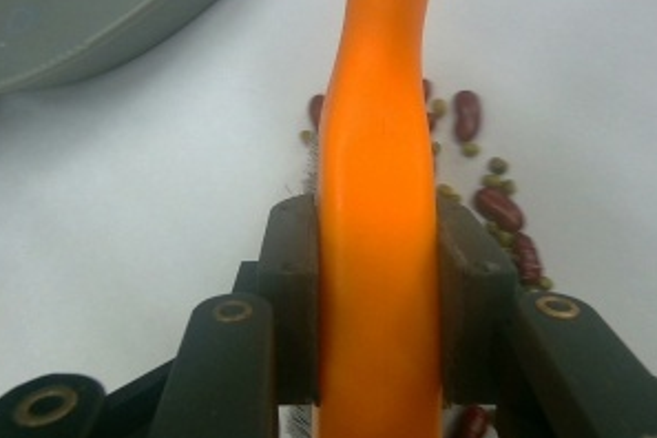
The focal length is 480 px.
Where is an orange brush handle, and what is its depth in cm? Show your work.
Pixel: (374, 434)
Endpoints: (322, 239), (435, 242)
Apparent size = √((435 - 322)² + (242 - 239)²) = 113 px
True size ≈ 2.0 cm
Depth = focal length · true size / apparent size = 480 · 2.0 / 113 = 8.5 cm
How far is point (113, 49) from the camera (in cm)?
17.5
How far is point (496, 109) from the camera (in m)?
0.154
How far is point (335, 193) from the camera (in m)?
0.080
